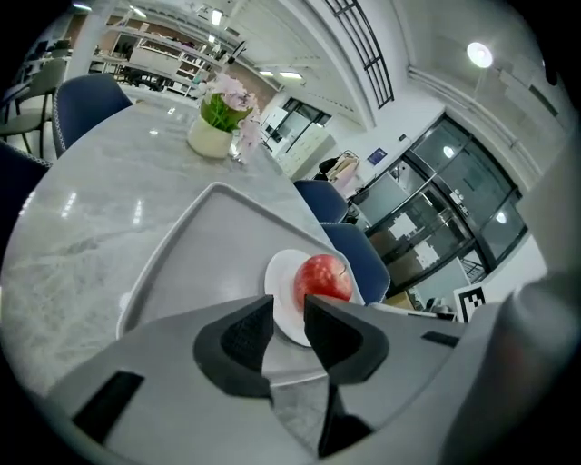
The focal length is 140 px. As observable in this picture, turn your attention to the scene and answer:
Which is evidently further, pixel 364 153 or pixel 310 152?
pixel 310 152

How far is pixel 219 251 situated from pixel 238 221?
6.9 centimetres

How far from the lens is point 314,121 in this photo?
4309mm

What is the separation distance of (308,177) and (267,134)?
290.0 cm

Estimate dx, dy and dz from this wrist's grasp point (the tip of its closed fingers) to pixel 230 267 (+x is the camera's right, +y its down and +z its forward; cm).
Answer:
(-8.2, -0.8, 5.3)

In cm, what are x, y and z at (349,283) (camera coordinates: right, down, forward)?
(7.7, 6.7, 16.2)

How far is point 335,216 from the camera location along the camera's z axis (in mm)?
776

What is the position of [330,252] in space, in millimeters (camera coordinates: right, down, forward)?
(114, 58, 364)

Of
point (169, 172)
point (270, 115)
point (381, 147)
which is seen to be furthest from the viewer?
point (270, 115)

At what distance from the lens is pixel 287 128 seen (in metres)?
4.609

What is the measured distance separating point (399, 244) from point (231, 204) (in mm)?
3761

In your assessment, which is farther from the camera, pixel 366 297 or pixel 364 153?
pixel 364 153

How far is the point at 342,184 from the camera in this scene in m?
3.220

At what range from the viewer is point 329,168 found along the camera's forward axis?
3.184m

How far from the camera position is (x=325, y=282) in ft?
0.505

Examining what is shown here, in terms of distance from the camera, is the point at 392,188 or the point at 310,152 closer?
the point at 392,188

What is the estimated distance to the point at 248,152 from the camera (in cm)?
34.4

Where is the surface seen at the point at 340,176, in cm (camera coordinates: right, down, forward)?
(120.8, -128.6, 298.2)

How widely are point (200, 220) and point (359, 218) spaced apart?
12.630 ft

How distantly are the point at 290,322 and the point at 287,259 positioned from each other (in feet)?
0.328

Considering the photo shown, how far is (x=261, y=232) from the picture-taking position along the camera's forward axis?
243mm

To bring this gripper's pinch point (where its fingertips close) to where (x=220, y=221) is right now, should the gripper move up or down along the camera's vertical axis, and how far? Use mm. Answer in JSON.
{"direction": "up", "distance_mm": 69}

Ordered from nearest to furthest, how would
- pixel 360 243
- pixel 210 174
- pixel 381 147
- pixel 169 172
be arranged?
pixel 169 172
pixel 210 174
pixel 360 243
pixel 381 147

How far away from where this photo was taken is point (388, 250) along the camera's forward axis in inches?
116.06

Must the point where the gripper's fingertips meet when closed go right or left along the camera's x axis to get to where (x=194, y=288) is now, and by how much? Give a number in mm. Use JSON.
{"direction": "left", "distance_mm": 105}

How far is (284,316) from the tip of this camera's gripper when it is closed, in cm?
7.7

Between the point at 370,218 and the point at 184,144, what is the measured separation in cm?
382.0
